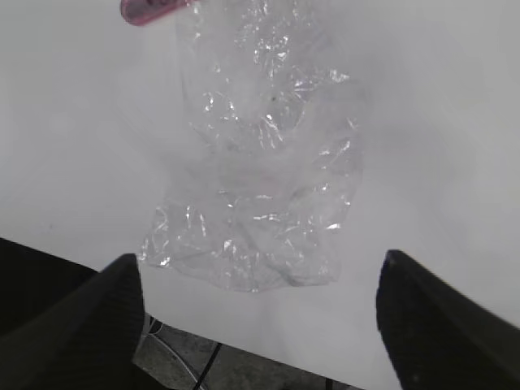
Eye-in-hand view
The camera sees the plastic sheet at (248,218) at a depth of 8.9 in.
